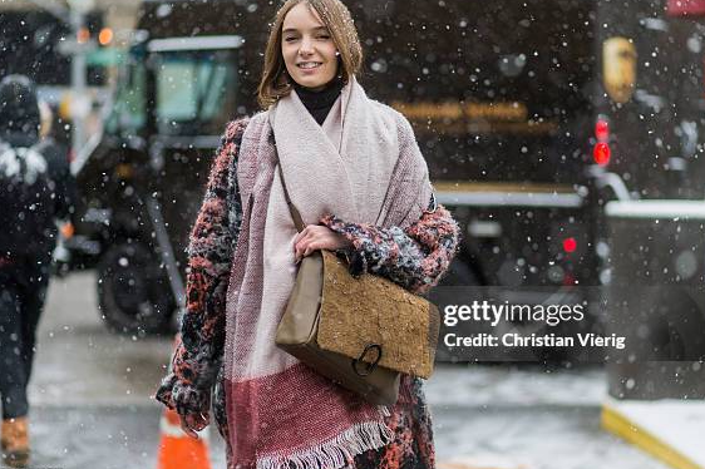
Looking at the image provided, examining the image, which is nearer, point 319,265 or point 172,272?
point 319,265

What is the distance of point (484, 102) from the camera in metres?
10.7

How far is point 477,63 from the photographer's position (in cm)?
1008

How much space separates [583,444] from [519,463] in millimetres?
669

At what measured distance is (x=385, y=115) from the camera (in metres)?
5.28

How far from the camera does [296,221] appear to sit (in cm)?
501

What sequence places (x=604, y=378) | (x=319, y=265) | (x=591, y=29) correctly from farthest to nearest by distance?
(x=604, y=378) > (x=591, y=29) > (x=319, y=265)

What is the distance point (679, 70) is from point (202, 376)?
4.91 metres

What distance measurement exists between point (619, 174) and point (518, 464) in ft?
5.12

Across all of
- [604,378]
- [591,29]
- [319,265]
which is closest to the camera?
[319,265]

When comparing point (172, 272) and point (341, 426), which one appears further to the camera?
point (172, 272)

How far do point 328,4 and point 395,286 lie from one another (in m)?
0.69

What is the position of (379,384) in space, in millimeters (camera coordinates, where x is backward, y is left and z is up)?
(-4874, -61, -338)

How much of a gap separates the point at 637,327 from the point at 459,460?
108 cm

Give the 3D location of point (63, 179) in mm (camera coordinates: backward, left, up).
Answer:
(-10084, 1347, 254)

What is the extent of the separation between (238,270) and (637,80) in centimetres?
527

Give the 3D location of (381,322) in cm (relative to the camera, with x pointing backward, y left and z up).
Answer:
(-485, -7, -20)

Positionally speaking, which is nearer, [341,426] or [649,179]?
[341,426]

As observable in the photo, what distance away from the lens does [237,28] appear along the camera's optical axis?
10.3m

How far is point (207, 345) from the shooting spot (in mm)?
5229

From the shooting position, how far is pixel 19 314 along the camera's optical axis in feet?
33.0

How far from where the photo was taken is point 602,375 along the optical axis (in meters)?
12.6

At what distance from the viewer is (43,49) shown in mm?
9803
